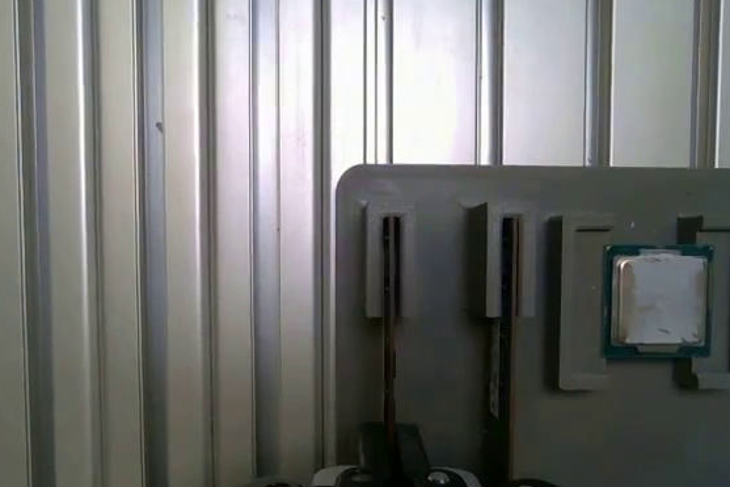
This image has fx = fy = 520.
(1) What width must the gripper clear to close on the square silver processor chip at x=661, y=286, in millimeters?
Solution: roughly 32 millimeters
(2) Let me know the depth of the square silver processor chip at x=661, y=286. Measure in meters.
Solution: Maybe 0.167 meters.
